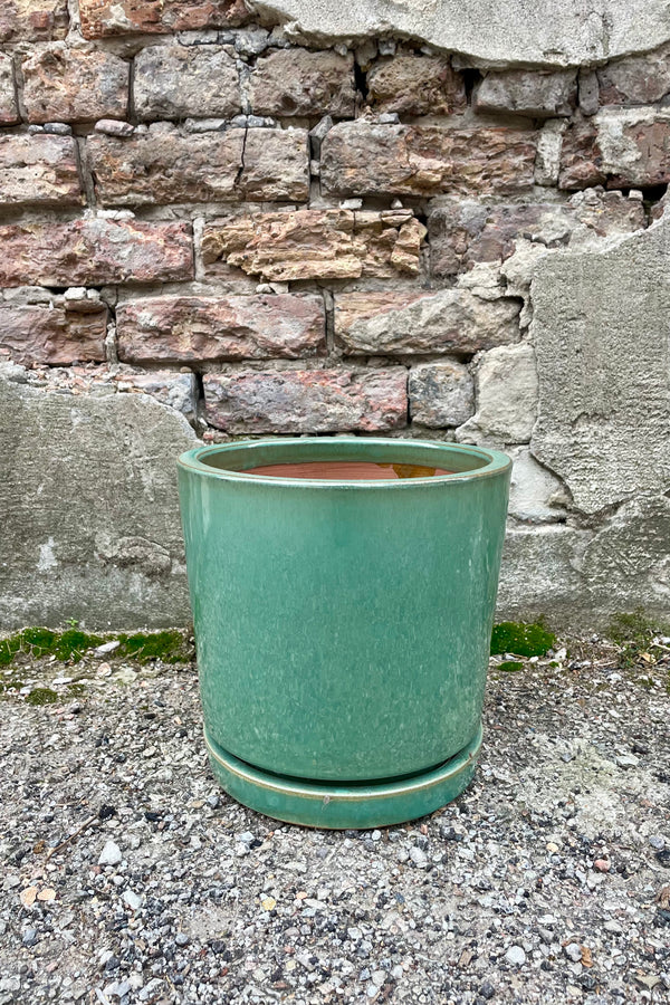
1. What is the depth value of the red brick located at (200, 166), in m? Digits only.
0.771
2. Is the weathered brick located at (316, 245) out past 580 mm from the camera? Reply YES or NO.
YES
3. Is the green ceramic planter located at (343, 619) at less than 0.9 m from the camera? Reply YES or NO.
YES
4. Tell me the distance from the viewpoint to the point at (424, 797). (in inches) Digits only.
23.4
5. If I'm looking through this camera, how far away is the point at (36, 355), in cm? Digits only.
80.7
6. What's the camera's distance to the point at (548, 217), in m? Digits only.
0.780
